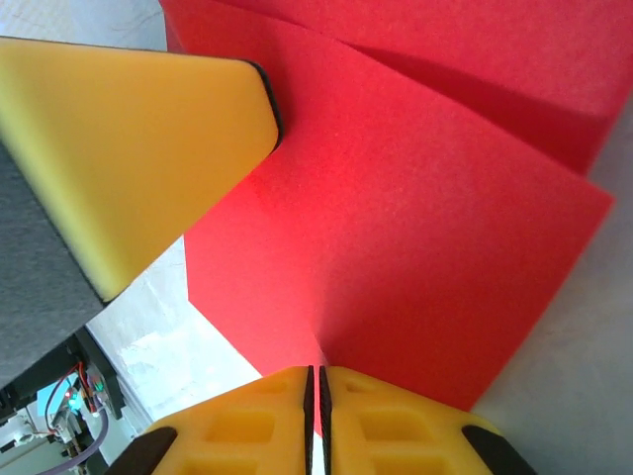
<question>How far back from the lens is pixel (x=286, y=337)? Use m.</question>
<answer>0.098 meters</answer>
<question>Could you tell me how far apart pixel (x=111, y=364) and pixel (x=446, y=27) really are? Use m.</question>
<answer>0.376 meters</answer>
<question>Could you estimate how far pixel (x=337, y=270) is from the camera? Use m.</question>
<answer>0.075 meters</answer>
<question>Tell me the distance between pixel (x=337, y=270) and pixel (x=286, y=337). Use m.</question>
<answer>0.032 meters</answer>
<question>Are the camera and pixel (x=446, y=27) separated by more than 0.1 meters?</question>
<answer>nope</answer>
<question>How far into the scene is pixel (x=483, y=456), counting from the camera? Use m.</question>
<answer>0.054 meters</answer>
<question>Tell me if pixel (x=227, y=68) is farther away than pixel (x=111, y=364).</question>
<answer>nope</answer>
